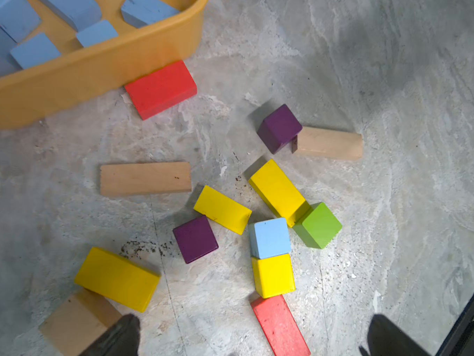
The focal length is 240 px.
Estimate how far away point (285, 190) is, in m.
0.231
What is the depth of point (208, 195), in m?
0.218
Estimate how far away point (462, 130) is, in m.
0.310
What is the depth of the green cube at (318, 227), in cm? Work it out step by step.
Actual size ≈ 3.3 cm
Opposite edges: (304, 214), (331, 239)
Size in the image = sqrt((331 - 304)^2 + (239 - 214)^2) = 37 px
Depth = focal length * actual size / size in the image = 240 * 3.3 / 37 = 21.4 cm
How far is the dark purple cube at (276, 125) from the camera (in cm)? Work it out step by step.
Actual size ≈ 3.1 cm
Opposite edges: (268, 115), (289, 142)
Size in the image = sqrt((289 - 268)^2 + (142 - 115)^2) = 34 px
Depth = focal length * actual size / size in the image = 240 * 3.1 / 34 = 21.9 cm
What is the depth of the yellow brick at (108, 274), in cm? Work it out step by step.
Actual size ≈ 6.0 cm
Opposite edges: (83, 263), (152, 294)
Size in the image = sqrt((152 - 83)^2 + (294 - 263)^2) = 76 px
Depth = focal length * actual size / size in the image = 240 * 6.0 / 76 = 18.9 cm
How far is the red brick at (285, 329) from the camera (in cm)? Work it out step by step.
Actual size ≈ 2.9 cm
Opposite edges: (267, 338), (296, 324)
Size in the image = sqrt((296 - 267)^2 + (338 - 324)^2) = 32 px
Depth = focal length * actual size / size in the image = 240 * 2.9 / 32 = 21.8 cm
